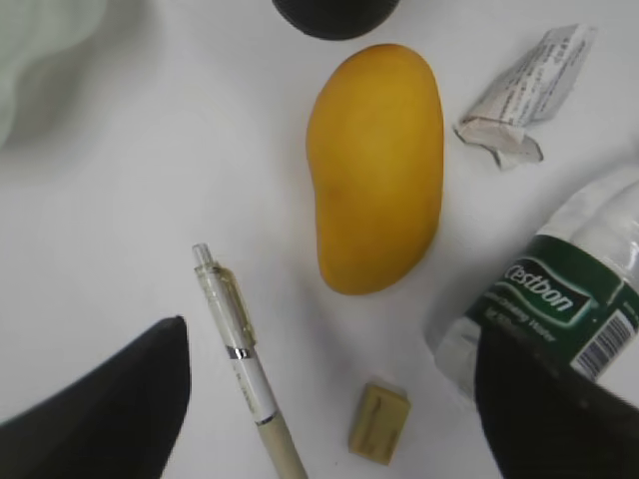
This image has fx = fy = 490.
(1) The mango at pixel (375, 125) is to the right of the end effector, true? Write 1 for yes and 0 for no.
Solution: 1
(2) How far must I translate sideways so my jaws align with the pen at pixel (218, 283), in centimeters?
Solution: Probably 5.4 cm to the left.
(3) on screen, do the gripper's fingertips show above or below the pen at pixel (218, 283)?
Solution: In the shot, the gripper's fingertips are below the pen at pixel (218, 283).
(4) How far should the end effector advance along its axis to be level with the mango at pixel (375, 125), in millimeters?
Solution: 106 mm in the pointing direction.
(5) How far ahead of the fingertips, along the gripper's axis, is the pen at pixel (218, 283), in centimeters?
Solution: About 11.8 cm, forward only.
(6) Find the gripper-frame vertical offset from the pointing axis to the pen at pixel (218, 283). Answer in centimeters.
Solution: The gripper should go 4.6 cm down.
